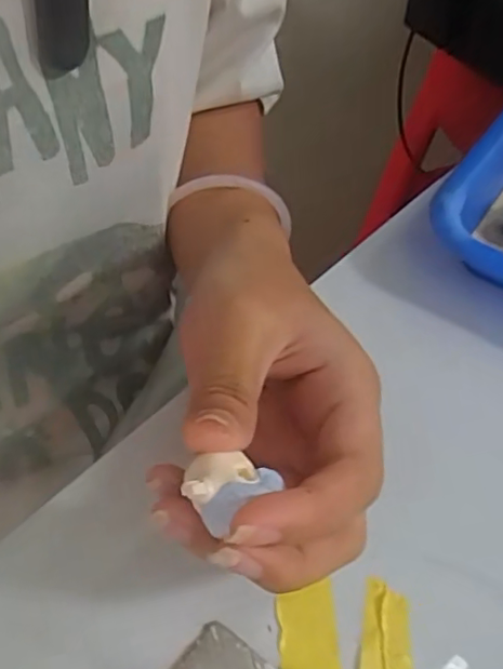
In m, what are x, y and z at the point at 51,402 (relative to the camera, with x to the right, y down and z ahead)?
(-0.106, 0.036, 0.326)

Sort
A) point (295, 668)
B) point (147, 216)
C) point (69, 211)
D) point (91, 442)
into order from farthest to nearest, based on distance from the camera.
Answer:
point (91, 442), point (147, 216), point (69, 211), point (295, 668)

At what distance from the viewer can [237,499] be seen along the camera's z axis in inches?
6.25

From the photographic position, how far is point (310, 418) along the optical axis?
0.632ft

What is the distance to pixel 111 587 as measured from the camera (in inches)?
8.30

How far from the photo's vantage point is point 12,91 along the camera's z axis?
0.740ft

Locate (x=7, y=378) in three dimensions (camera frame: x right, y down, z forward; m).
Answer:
(-0.122, 0.022, 0.309)

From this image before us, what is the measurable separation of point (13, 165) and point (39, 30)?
4.4 centimetres

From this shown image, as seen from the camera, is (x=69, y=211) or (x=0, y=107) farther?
(x=69, y=211)

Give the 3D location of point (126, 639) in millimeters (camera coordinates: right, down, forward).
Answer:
(-43, 104, 199)

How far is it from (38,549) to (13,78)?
163mm

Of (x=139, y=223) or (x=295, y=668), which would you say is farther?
(x=139, y=223)

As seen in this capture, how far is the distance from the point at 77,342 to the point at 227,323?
15.8cm

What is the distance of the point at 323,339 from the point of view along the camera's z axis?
0.661 ft

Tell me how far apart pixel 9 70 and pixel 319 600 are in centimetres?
20.7

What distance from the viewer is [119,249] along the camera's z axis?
0.987 feet

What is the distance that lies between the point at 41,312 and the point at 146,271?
5.4 cm

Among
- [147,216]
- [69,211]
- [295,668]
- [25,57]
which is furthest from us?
[147,216]

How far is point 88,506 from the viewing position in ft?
0.747

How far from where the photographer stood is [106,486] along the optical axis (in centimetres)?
23.2

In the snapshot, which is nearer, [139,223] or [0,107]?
[0,107]

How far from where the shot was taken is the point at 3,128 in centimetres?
22.8

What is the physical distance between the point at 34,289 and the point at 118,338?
7.3 centimetres
